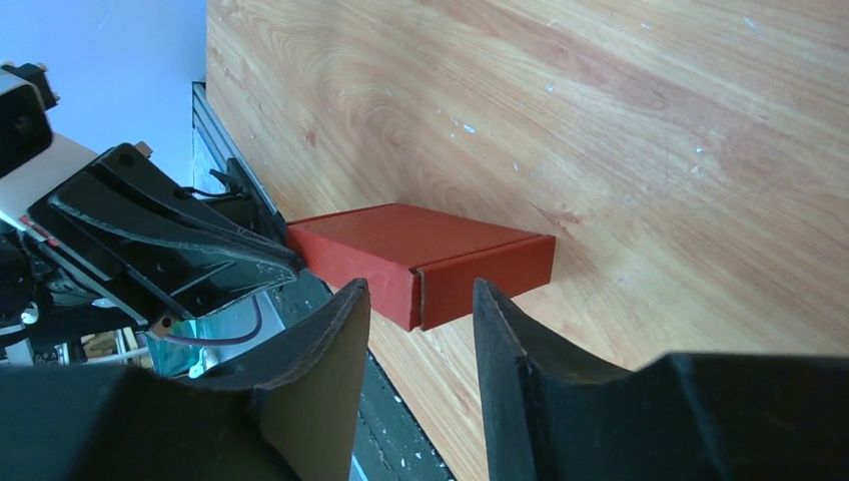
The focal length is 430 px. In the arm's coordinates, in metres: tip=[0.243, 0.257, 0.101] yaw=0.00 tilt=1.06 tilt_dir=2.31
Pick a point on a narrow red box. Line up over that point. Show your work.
Narrow red box: pixel (416, 250)
Going straight down, the gripper lands at: (444, 280)
Gap right in the picture ≈ -0.026 m
Gap up in the picture ≈ 0.006 m
Picture right, in the arm's axes = (cos(yaw), sin(yaw)) = (cos(0.00), sin(0.00)) = (1.000, 0.000)
Picture up, in the arm's axes = (-sin(yaw), cos(yaw)) = (0.000, 1.000)
Move = gap right × picture right + gap up × picture up = -0.026 × (1.000, 0.000) + 0.006 × (0.000, 1.000) = (-0.026, 0.006) m
New position = tip + move = (0.243, 0.257) + (-0.026, 0.006) = (0.217, 0.263) m
Length of the move = √((-0.026)² + 0.006²) = 0.027 m
Lined up before moving (within 0.02 m)? 0.027 ≥ 0.02, so no
